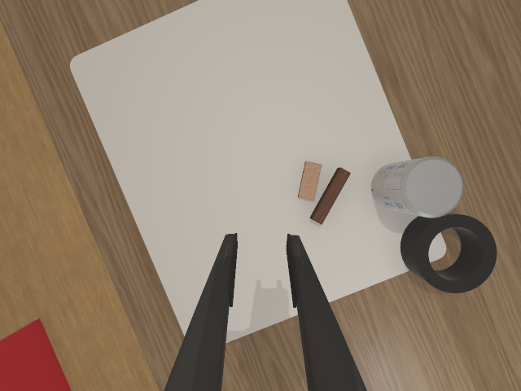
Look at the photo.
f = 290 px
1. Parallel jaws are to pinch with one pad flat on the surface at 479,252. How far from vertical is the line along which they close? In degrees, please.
89
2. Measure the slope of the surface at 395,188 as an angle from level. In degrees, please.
90
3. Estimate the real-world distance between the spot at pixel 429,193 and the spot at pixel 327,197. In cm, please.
14
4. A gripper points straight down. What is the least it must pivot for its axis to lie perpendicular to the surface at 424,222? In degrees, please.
89
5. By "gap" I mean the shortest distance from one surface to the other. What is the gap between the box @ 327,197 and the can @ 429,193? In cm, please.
4
